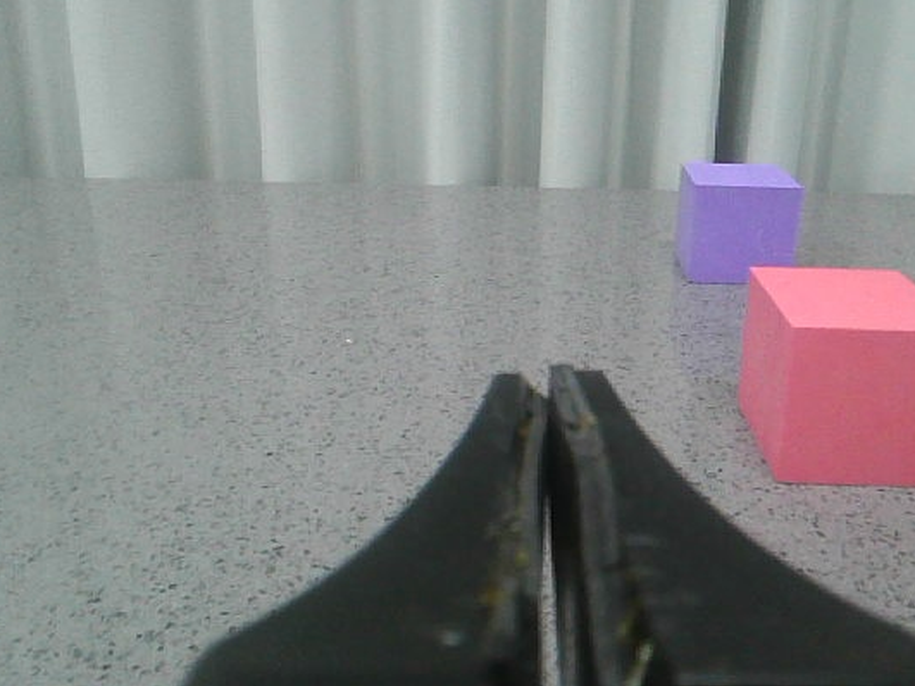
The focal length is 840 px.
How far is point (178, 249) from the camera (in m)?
0.527
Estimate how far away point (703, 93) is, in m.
0.687
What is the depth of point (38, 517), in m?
0.270
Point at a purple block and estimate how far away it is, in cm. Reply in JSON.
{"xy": [740, 209], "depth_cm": 47.9}
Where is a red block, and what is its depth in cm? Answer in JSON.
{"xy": [855, 355], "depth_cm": 28.4}
